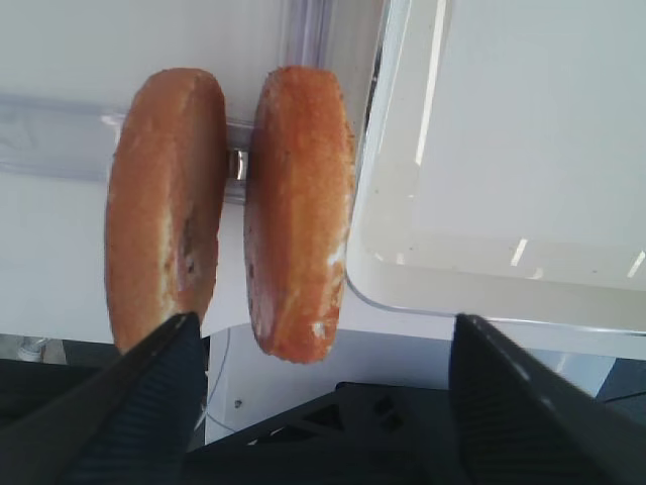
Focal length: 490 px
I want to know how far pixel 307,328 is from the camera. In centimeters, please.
13.9 cm
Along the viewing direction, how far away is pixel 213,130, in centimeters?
16.7 cm
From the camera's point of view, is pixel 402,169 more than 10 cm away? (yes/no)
yes
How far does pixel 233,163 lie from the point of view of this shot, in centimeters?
21.2 cm
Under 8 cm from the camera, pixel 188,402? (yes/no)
no
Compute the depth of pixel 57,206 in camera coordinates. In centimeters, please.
22.4 cm
